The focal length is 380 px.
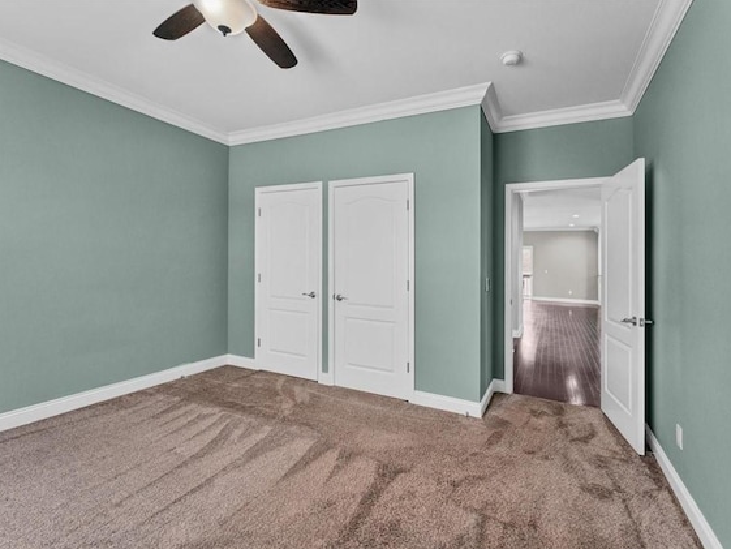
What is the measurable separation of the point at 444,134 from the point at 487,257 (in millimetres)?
1168

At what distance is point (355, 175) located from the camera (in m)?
3.76

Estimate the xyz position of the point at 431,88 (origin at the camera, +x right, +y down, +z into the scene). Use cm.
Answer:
(56, -156, 315)

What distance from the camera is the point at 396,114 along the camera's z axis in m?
3.51

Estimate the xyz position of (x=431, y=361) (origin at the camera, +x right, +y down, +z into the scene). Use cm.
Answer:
(60, 79, 338)

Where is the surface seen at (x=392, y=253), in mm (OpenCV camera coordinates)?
(261, -197, 3564)

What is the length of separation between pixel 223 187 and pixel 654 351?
446 cm

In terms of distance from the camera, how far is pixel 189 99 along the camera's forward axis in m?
3.55

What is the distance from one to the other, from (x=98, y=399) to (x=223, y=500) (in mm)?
2030

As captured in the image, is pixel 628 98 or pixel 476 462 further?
pixel 628 98

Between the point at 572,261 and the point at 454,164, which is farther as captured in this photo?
the point at 572,261

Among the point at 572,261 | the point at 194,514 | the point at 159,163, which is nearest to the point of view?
the point at 194,514

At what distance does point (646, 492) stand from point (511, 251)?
7.45 feet

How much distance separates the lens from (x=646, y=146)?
9.25 ft

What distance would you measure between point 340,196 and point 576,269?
1180 centimetres

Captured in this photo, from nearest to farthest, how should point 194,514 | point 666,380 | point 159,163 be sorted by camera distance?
point 194,514, point 666,380, point 159,163

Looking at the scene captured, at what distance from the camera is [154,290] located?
3768mm

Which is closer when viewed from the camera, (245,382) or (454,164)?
(454,164)

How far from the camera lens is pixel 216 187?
443 cm

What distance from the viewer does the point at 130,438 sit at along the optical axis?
106 inches

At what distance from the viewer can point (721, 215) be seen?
1633mm

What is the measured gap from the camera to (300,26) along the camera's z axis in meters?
2.38

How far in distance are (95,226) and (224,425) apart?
2041mm
